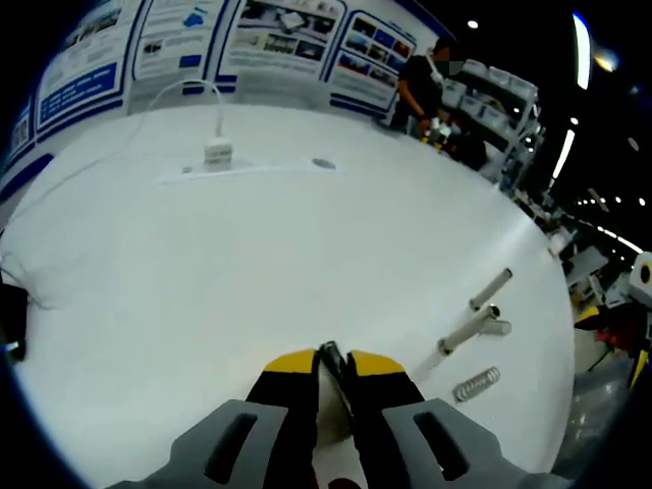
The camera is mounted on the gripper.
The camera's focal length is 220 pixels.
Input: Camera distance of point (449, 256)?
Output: I'd estimate 24.6 centimetres.
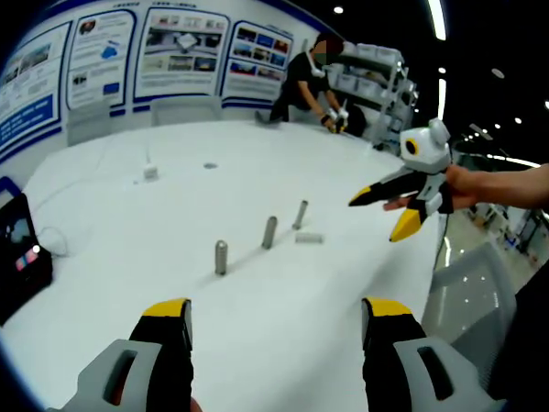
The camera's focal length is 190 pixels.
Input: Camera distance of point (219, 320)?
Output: I'd estimate 18.8 centimetres.
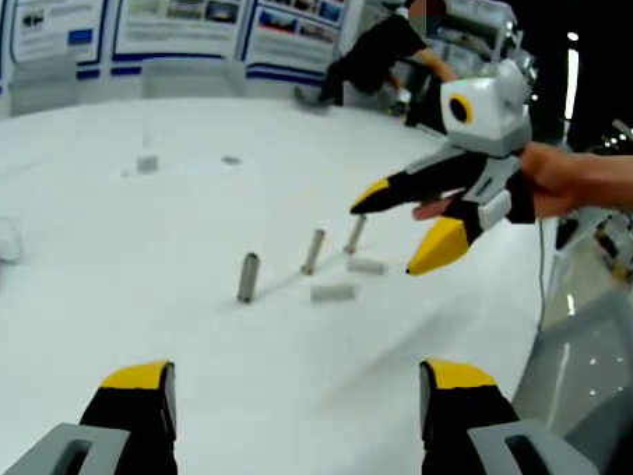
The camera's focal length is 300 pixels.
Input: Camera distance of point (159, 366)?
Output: I'd estimate 9.1 centimetres.
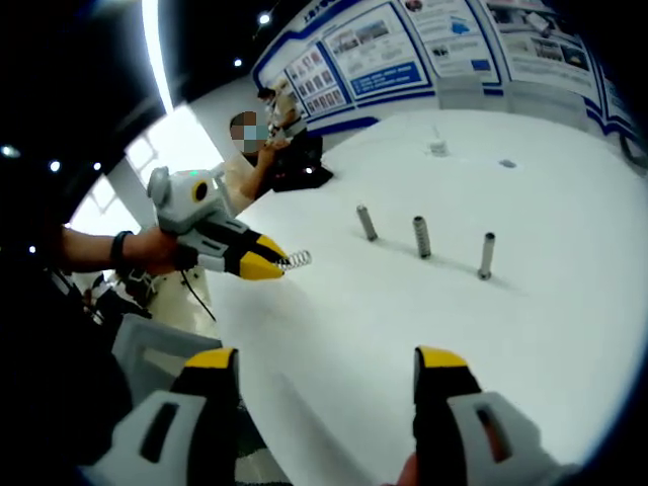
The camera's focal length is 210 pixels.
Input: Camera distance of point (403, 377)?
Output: I'd estimate 15.6 centimetres.
